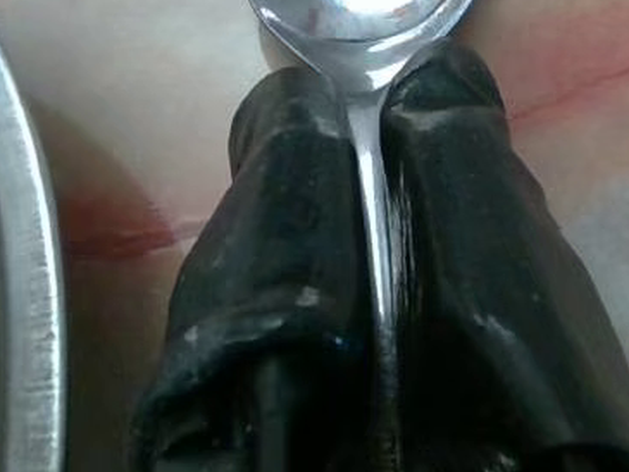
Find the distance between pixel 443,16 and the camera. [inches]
4.1
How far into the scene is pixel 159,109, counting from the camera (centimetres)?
11.0
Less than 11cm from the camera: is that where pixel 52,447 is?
Yes
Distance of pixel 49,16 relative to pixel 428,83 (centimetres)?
7.2
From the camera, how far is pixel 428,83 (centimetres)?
8.8
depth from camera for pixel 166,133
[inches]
4.3
